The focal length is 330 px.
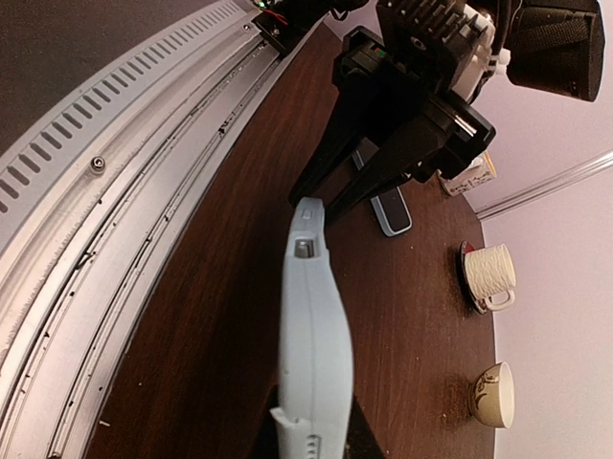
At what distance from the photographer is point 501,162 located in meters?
0.775

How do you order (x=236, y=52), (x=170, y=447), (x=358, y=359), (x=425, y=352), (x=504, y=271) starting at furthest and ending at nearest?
(x=504, y=271), (x=425, y=352), (x=236, y=52), (x=358, y=359), (x=170, y=447)

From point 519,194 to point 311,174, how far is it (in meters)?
0.912

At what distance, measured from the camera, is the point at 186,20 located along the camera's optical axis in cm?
28.0

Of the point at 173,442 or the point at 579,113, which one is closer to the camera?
the point at 173,442

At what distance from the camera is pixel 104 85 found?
0.194 meters

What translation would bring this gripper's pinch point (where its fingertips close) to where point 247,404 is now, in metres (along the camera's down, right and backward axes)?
(0.068, -0.046, -0.106)

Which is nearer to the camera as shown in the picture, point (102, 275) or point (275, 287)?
point (102, 275)

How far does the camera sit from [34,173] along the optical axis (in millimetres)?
143

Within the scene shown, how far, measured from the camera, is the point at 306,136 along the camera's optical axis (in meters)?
0.363

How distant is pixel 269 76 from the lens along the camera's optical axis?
13.91 inches

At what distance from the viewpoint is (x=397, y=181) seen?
0.193 m

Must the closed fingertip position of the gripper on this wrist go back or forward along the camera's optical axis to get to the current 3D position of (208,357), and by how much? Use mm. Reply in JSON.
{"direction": "forward", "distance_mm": 101}

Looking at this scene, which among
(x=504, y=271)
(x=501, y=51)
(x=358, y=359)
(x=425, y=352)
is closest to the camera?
(x=501, y=51)

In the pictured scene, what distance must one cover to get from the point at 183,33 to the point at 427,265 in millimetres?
453

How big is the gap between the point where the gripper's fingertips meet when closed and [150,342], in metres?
0.125

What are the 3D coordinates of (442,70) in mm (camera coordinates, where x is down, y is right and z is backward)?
(-58, 49, -105)

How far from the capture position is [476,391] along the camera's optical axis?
0.432 metres

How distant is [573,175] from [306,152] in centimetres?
84.6

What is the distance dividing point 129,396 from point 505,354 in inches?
30.19

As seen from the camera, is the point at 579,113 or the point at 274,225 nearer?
the point at 274,225

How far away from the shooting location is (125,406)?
0.143 m

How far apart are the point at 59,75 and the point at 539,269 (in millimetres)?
950

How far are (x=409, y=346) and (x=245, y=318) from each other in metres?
0.234

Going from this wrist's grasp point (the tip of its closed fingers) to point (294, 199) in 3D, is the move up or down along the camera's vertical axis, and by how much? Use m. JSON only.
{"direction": "up", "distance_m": 0.069}

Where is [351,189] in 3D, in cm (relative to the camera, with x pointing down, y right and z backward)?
(-1.9, 2.0, -16.2)

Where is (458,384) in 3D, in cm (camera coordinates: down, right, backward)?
(24.9, 23.1, -43.5)
